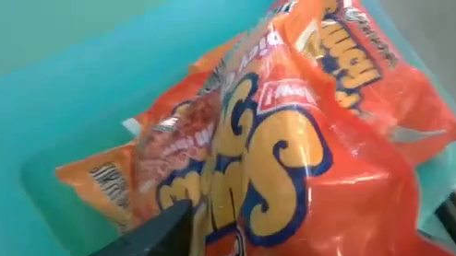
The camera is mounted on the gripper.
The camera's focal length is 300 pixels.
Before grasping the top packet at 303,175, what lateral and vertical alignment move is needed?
Right by 0.003 m, up by 0.029 m

